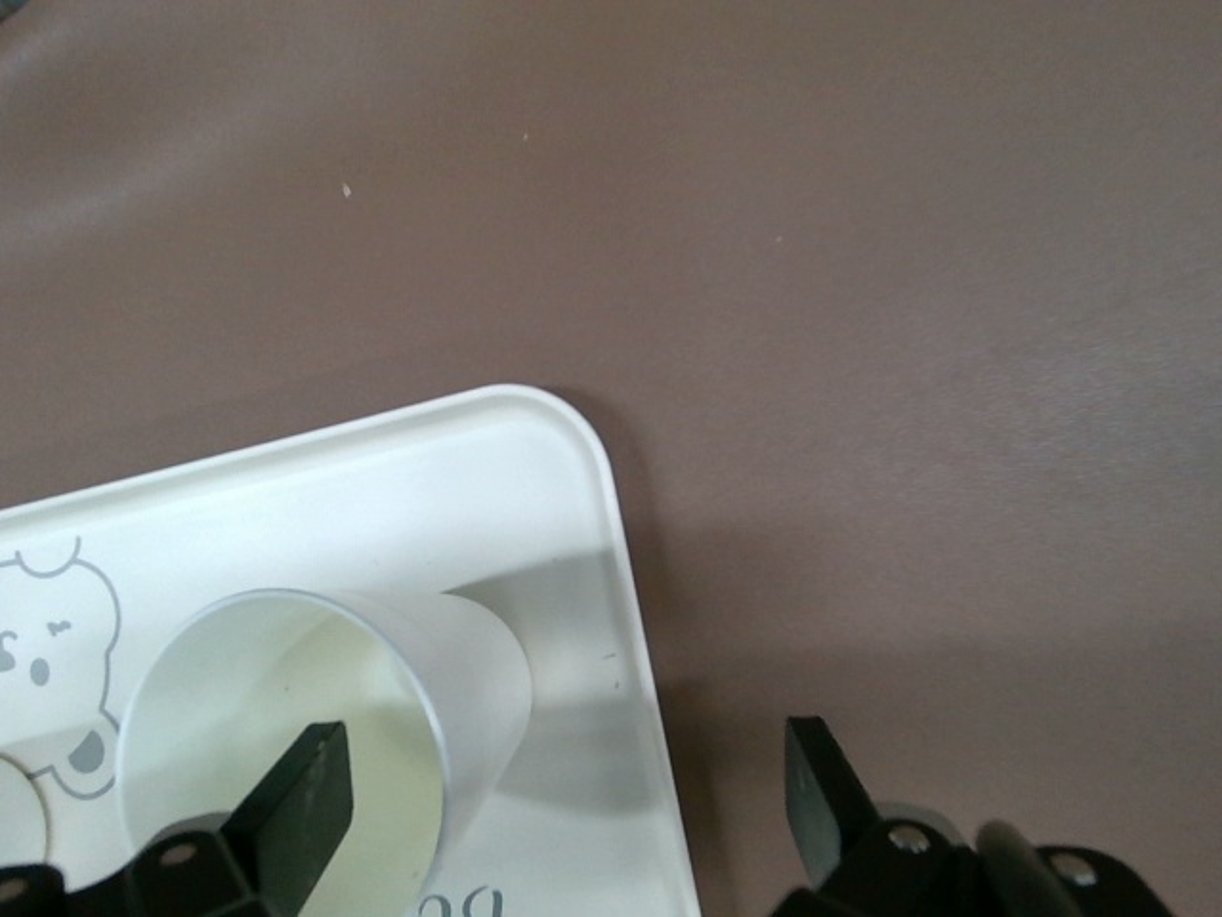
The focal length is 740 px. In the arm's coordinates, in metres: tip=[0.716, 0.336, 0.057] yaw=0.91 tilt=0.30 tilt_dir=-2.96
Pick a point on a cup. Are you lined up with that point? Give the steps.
Cup: pixel (426, 677)
Going straight down, the gripper lands at: (621, 678)
Gap right in the picture: about -0.024 m
Gap up in the picture: about 0.014 m
Picture right, in the arm's axes = (cos(yaw), sin(yaw)) = (cos(0.91), sin(0.91)) = (0.614, 0.790)
Picture up, in the arm's axes = (-sin(yaw), cos(yaw)) = (-0.790, 0.614)
Move = gap right * picture right + gap up * picture up = -0.024 * (0.614, 0.790) + 0.014 * (-0.790, 0.614) = (-0.026, -0.010) m
Goal = tip + move = (0.716, 0.336) + (-0.026, -0.010) = (0.690, 0.326) m
Distance to move = sqrt((-0.026)^2 + (-0.010)^2) = 0.028 m
Lined up (within 0.02 m)? 0.028 >= 0.02, so no
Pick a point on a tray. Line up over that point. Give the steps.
Tray: pixel (478, 495)
Going straight down, the gripper lands at: (621, 678)
Gap right in the picture: about -0.044 m
Gap up in the picture: about 0.055 m
Picture right, in the arm's axes = (cos(yaw), sin(yaw)) = (cos(0.91), sin(0.91)) = (0.614, 0.790)
Picture up, in the arm's axes = (-sin(yaw), cos(yaw)) = (-0.790, 0.614)
Move = gap right * picture right + gap up * picture up = -0.044 * (0.614, 0.790) + 0.055 * (-0.790, 0.614) = (-0.070, -0.001) m
Goal = tip + move = (0.716, 0.336) + (-0.070, -0.001) = (0.646, 0.335) m
Distance to move = sqrt((-0.070)^2 + (-0.001)^2) = 0.070 m
Lined up before the move (within 0.02 m)? 0.070 >= 0.02, so no
